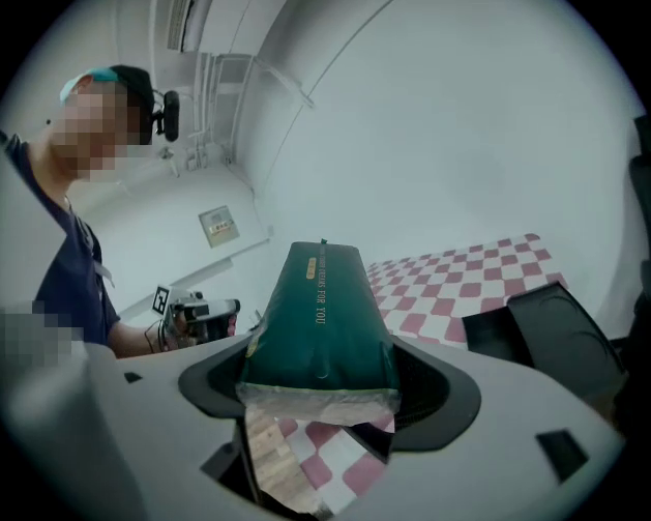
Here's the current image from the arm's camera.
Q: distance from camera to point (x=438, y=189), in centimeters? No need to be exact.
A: 63cm.
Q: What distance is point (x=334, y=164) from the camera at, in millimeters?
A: 1008mm.
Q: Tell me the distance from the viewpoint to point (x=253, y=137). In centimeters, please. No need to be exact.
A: 156cm.
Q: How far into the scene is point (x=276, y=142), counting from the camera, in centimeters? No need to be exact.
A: 131cm.
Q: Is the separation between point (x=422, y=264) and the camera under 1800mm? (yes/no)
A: Yes.
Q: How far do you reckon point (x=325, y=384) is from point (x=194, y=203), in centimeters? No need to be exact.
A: 274cm.
